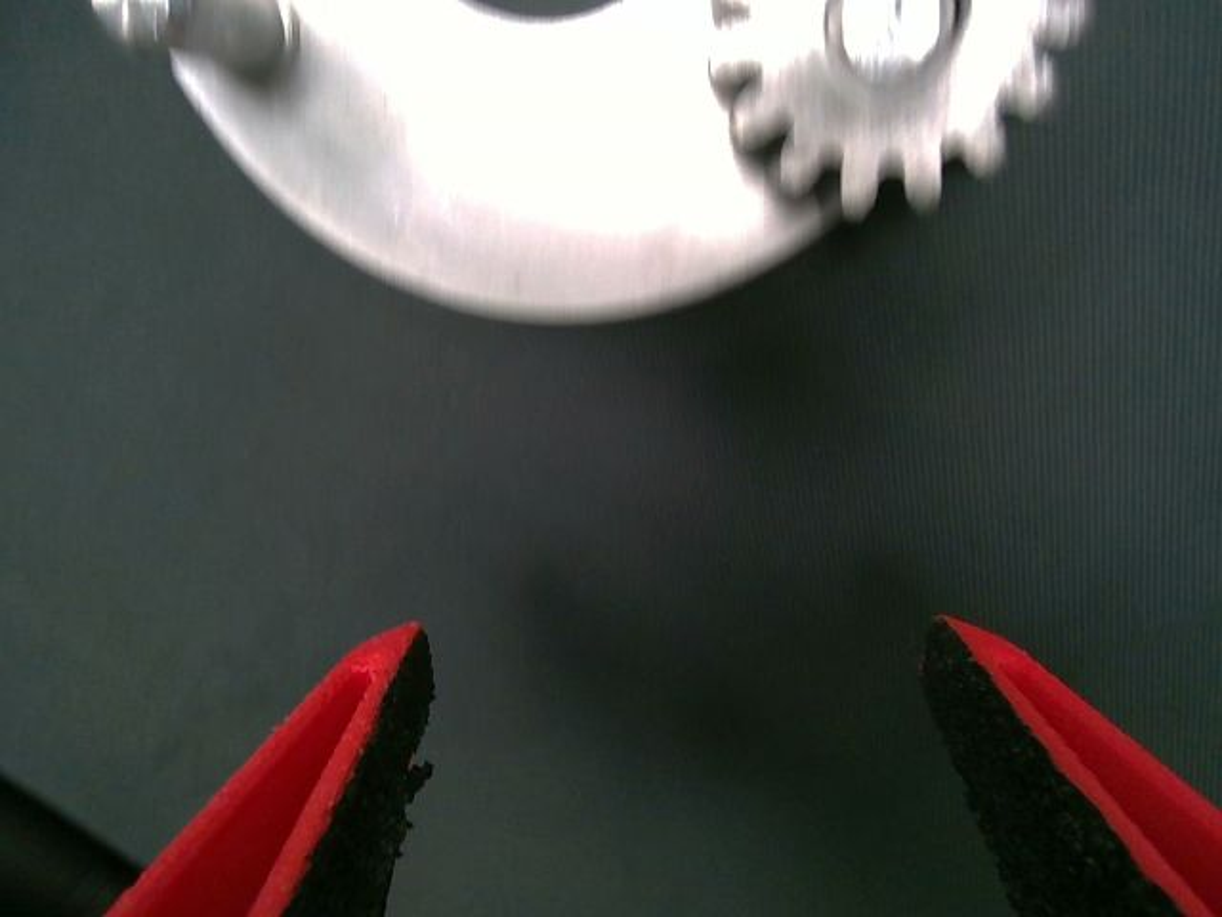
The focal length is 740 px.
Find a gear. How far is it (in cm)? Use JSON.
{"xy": [892, 90], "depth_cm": 9.9}
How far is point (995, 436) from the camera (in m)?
0.131
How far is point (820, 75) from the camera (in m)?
0.099
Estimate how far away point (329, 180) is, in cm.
12.2
